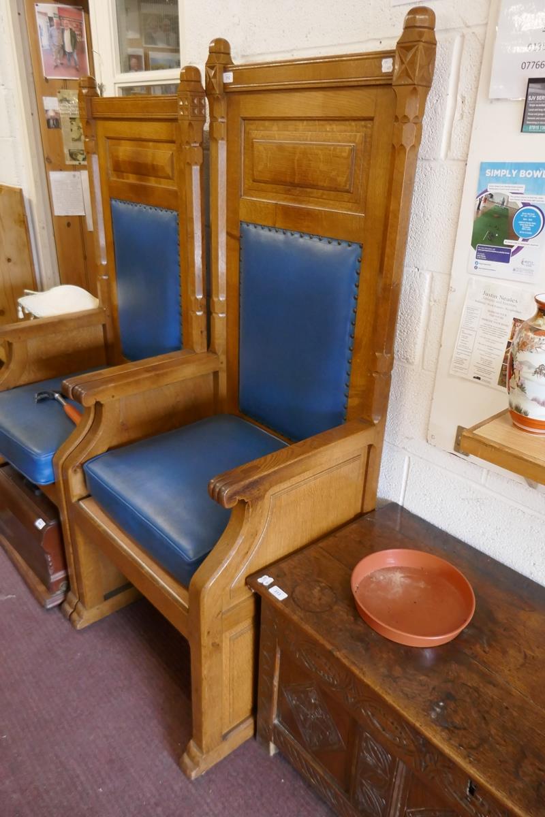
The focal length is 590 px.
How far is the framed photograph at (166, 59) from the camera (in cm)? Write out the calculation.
Endpoints: (148, 60), (180, 59)
Real size ≈ 10.7 cm
Apparent size = sqrt((180 - 148)^2 + (60 - 59)^2) = 32 px
Distance = focal length * real size / apparent size = 590 * 10.7 / 32 = 197.3 cm
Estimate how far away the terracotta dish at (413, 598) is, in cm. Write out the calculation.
Endpoints: (353, 598), (475, 598)
Real size ≈ 24.4 cm
Apparent size = 475 - 353 = 122 px
Distance = focal length * real size / apparent size = 590 * 24.4 / 122 = 118.0 cm
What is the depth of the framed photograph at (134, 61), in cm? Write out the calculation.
Endpoints: (134, 52), (134, 72)
Real size ≈ 7.0 cm
Apparent size = 72 - 52 = 20 px
Distance = focal length * real size / apparent size = 590 * 7.0 / 20 = 206.5 cm
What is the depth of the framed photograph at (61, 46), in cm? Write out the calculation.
Endpoints: (57, 3), (66, 80)
Real size ≈ 35.8 cm
Apparent size = sqrt((66 - 57)^2 + (80 - 3)^2) = 78 px
Distance = focal length * real size / apparent size = 590 * 35.8 / 78 = 270.8 cm
